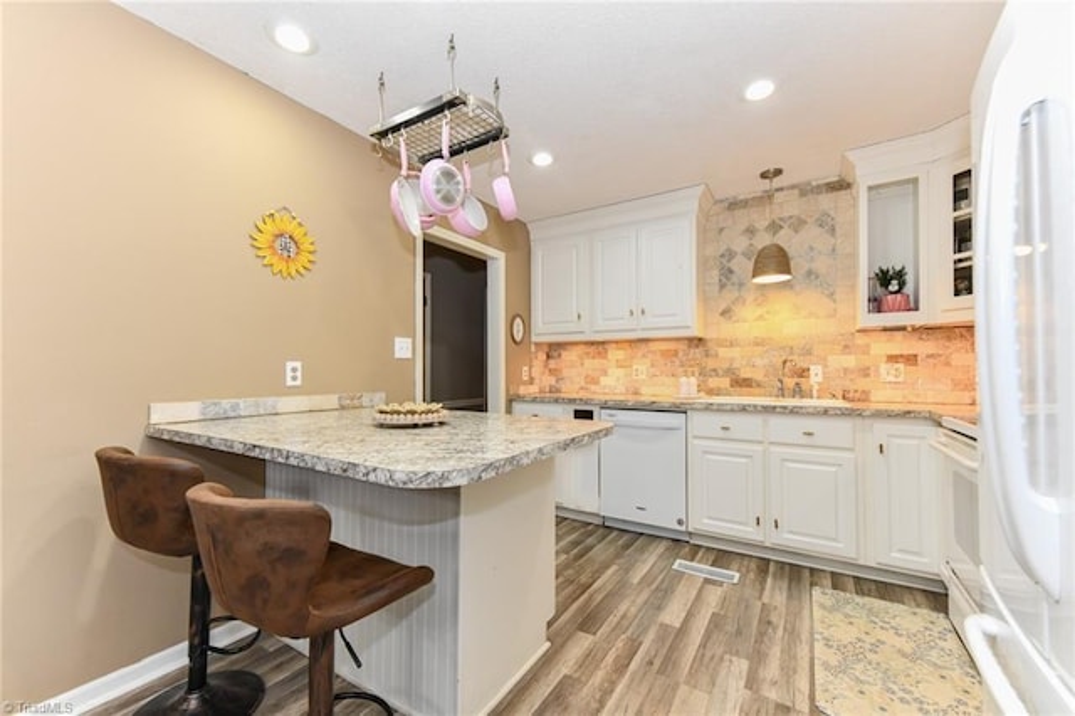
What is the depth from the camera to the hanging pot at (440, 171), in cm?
149.6
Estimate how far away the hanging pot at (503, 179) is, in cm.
162.8
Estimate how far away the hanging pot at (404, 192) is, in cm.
165.9
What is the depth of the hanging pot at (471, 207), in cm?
170.0
